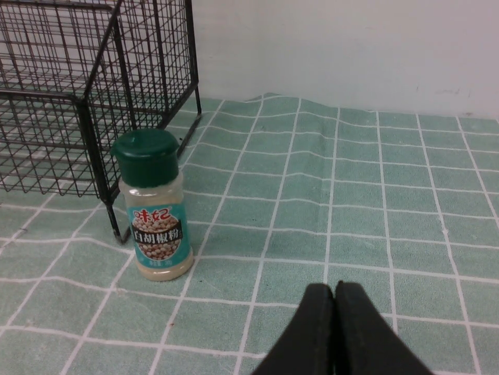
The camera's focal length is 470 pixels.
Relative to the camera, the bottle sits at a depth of 28 centimetres.
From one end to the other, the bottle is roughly 11 centimetres.
